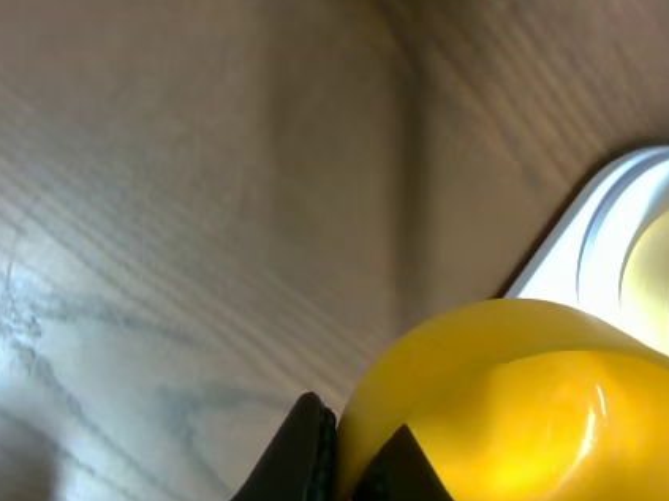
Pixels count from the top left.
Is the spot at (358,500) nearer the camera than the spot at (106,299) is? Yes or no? yes
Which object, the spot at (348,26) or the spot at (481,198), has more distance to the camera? the spot at (481,198)
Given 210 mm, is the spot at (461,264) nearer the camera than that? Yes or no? no
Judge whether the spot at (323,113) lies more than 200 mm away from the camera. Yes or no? yes
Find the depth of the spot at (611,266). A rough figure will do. 290 mm
